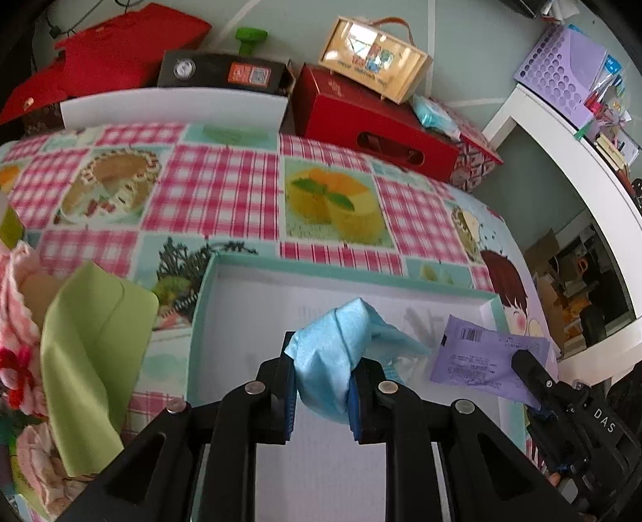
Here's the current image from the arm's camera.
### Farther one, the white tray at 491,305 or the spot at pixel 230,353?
white tray at 491,305

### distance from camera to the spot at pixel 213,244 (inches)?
7.5

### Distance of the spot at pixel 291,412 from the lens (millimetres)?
70

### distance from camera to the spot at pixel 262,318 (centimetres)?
17.1

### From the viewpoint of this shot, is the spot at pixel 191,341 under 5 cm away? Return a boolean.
False

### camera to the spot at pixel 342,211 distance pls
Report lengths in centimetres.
26.1

